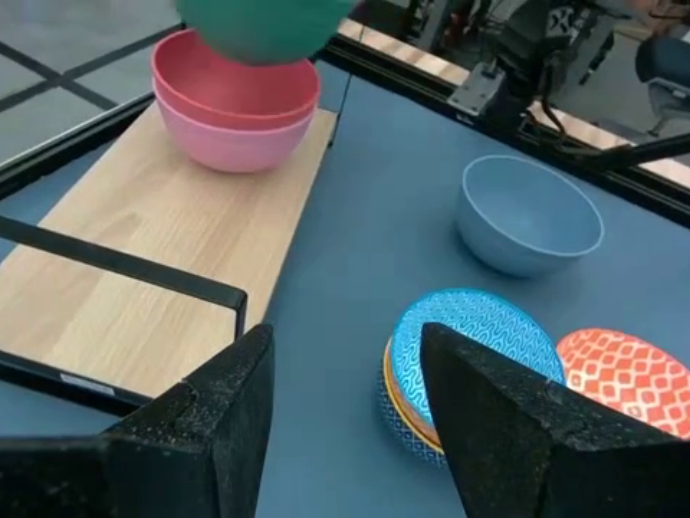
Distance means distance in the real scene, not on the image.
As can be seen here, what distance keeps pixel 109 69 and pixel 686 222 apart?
2.54 metres

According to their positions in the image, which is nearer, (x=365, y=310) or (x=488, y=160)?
(x=365, y=310)

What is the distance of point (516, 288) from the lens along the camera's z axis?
0.53 m

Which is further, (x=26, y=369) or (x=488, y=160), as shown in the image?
(x=488, y=160)

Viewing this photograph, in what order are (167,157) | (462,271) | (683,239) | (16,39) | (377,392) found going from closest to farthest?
(377,392) → (167,157) → (462,271) → (683,239) → (16,39)

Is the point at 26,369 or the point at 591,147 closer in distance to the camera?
the point at 26,369

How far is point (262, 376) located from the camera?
85mm

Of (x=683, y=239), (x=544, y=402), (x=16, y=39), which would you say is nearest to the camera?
(x=544, y=402)

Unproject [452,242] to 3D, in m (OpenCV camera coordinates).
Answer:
(0.123, -0.019, 0.552)

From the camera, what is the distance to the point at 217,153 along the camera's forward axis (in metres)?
0.40

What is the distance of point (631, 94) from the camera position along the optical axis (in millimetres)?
3314

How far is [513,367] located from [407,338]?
0.855ft

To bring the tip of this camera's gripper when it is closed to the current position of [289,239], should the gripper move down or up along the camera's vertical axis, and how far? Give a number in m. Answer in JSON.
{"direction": "up", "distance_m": 0.038}

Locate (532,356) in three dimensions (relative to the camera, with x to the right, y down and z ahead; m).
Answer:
(0.136, 0.071, 0.351)

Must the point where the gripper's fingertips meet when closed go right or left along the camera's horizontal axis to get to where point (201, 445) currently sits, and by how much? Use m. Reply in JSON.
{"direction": "left", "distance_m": 0.018}

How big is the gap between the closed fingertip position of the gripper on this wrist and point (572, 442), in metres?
0.06

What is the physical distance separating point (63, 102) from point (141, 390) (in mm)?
2261

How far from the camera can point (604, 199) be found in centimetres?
73.6

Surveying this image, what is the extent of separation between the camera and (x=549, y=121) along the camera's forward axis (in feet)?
2.60

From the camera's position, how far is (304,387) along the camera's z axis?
37.0 centimetres

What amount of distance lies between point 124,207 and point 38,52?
2.54 m

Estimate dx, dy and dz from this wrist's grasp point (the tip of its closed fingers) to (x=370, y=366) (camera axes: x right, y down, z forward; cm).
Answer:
(2.0, 7.2, 29.2)

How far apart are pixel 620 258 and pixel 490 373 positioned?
646mm

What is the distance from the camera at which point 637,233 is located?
0.69m

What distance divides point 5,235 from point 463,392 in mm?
197

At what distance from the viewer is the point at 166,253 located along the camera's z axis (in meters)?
0.37

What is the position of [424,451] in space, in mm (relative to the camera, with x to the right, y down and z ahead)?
(53, 129, 316)
